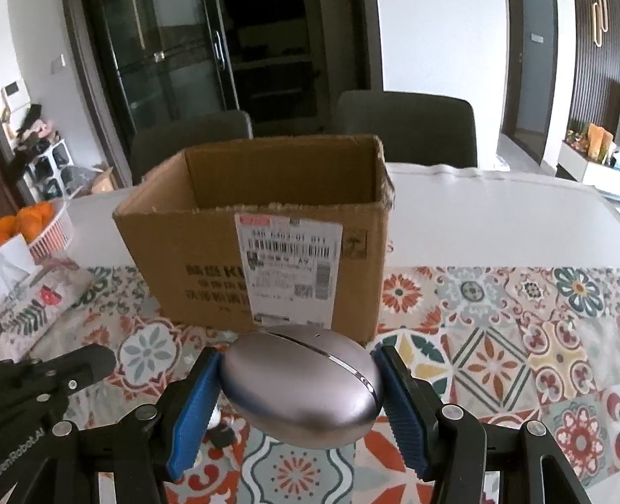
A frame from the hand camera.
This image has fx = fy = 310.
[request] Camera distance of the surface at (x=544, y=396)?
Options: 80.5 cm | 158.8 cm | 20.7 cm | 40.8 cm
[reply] 20.7 cm
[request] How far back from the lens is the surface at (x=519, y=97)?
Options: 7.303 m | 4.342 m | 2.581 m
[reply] 2.581 m
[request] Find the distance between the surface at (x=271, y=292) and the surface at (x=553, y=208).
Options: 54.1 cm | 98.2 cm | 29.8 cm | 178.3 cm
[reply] 54.1 cm
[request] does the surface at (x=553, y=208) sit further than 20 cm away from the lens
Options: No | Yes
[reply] Yes
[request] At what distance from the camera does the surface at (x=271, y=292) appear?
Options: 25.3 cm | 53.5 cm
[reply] 25.3 cm
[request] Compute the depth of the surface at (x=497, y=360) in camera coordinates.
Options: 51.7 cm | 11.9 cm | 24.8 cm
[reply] 24.8 cm
